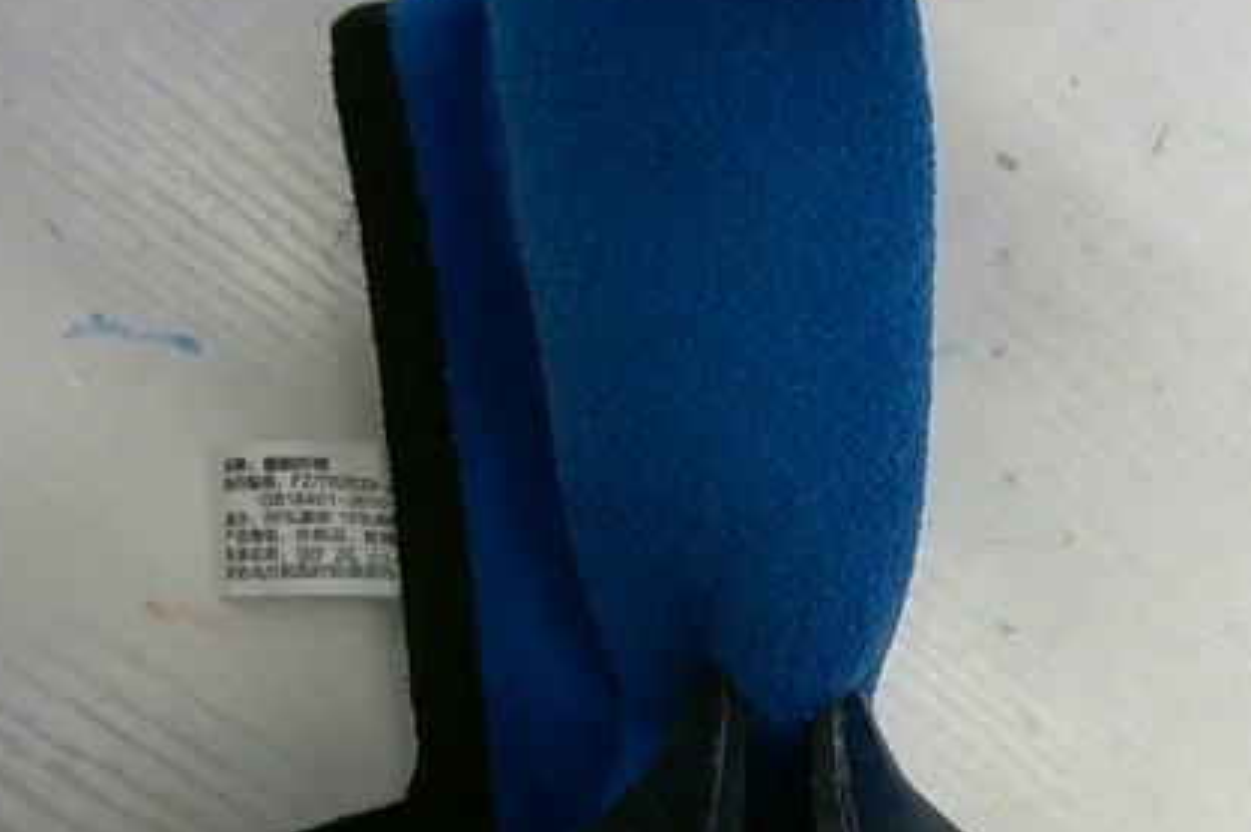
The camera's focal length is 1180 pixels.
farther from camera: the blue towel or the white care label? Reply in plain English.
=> The white care label, by depth.
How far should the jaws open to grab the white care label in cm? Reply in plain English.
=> Close to 2.2 cm.
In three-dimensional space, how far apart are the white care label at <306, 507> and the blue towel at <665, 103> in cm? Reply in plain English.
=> Around 7.4 cm, point to point.
